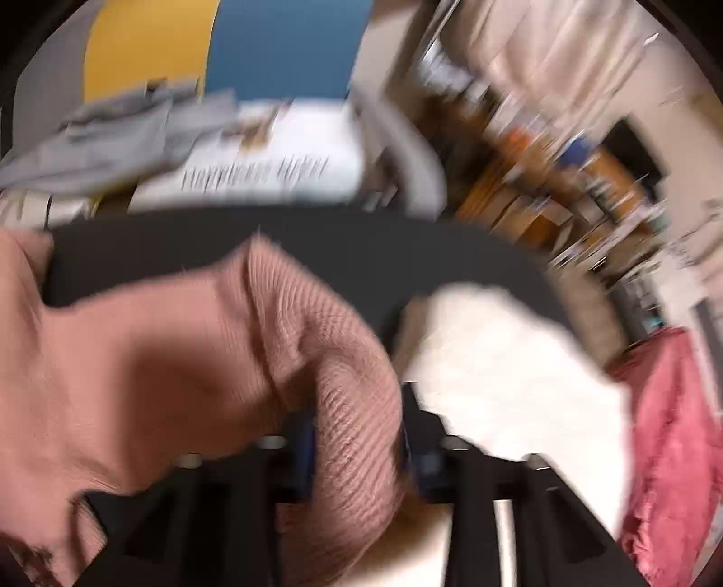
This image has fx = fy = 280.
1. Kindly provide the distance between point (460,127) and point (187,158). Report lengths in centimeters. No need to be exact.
~89 cm
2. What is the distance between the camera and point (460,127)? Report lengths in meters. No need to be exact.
~0.79 m
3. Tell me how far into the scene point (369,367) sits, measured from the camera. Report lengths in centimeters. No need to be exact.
~10 cm
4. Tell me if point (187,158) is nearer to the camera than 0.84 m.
Yes
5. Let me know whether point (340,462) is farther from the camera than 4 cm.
Yes
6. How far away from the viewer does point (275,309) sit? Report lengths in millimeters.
~130 mm
